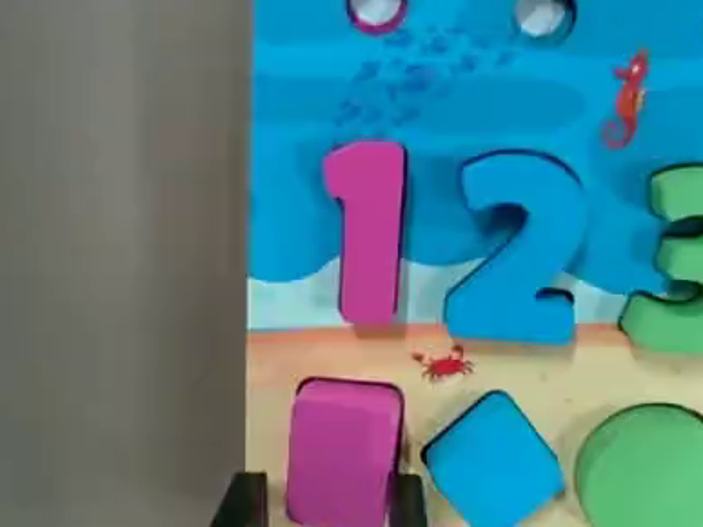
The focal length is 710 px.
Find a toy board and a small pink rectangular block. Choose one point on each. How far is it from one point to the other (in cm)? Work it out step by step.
Toy board: pixel (598, 99), depth ≈ 13.4 cm
Small pink rectangular block: pixel (347, 422), depth ≈ 14.7 cm
Gap in the image plane ≈ 8.0 cm
Depth gap = 14.7 - 13.4 = 1.3 cm
Total distance = sqrt(gap in the image plane^2 + depth gap^2) = sqrt(8.0^2 + 1.3^2) = 8.1 cm
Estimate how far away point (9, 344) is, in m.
0.16
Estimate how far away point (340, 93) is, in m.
0.14
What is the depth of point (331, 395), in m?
0.15
